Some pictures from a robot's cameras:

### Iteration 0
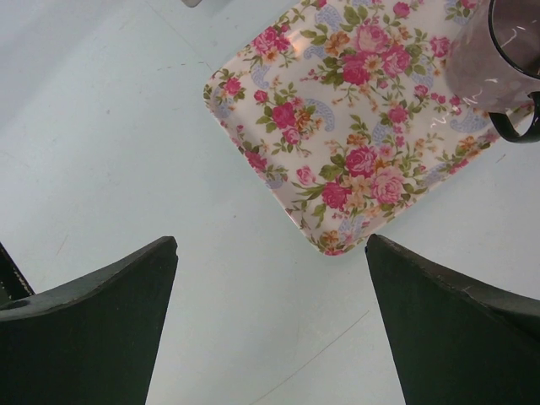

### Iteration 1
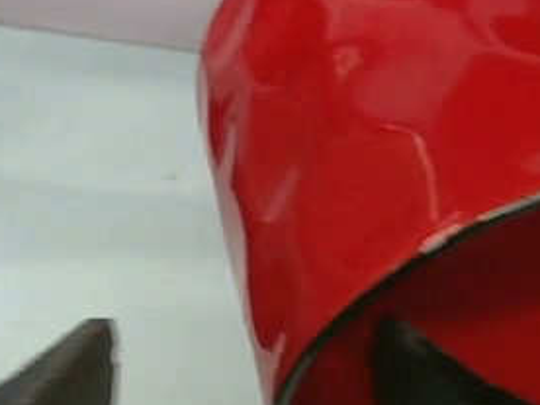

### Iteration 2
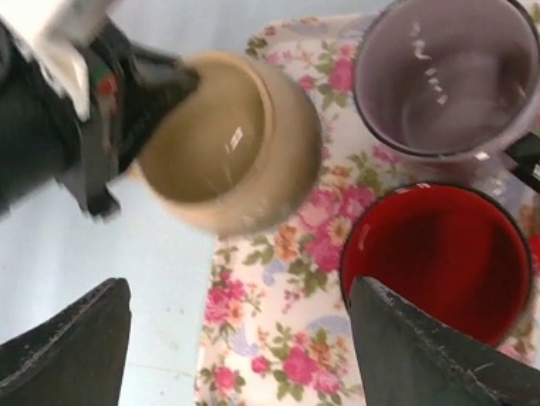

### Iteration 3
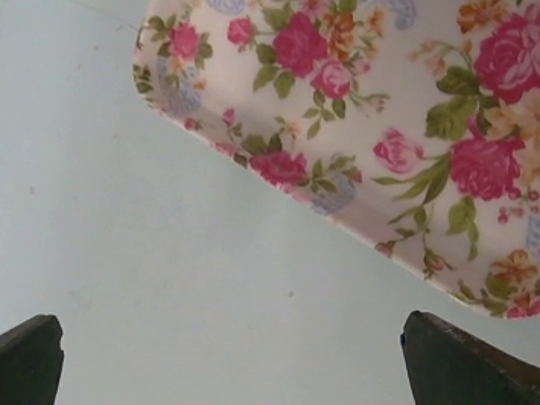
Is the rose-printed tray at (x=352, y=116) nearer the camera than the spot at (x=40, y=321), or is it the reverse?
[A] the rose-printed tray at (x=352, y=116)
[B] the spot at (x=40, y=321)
[B]
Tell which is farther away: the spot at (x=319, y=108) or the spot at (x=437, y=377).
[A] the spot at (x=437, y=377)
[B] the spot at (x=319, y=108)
[B]
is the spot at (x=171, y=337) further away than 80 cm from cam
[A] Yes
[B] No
[B]
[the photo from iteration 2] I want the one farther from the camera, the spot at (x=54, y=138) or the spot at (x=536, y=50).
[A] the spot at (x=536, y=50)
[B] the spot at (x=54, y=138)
[A]
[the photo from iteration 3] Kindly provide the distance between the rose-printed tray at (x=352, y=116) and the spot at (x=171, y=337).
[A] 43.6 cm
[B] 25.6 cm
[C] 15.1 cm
[C]
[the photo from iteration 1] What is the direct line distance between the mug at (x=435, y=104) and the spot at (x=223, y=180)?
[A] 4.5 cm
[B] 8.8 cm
[A]
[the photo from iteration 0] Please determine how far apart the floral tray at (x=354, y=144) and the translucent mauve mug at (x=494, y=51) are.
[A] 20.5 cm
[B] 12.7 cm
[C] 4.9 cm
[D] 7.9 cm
[B]
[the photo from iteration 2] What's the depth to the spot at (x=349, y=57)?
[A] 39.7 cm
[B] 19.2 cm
[A]
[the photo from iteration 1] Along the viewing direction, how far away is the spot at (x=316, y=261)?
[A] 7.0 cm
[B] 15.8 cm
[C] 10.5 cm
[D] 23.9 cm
[C]
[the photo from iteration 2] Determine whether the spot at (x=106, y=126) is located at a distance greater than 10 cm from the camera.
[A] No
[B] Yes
[B]
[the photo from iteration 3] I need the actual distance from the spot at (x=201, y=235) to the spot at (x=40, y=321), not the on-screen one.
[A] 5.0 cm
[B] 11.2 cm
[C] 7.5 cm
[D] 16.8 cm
[D]
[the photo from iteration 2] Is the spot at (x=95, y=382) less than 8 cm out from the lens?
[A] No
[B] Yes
[A]
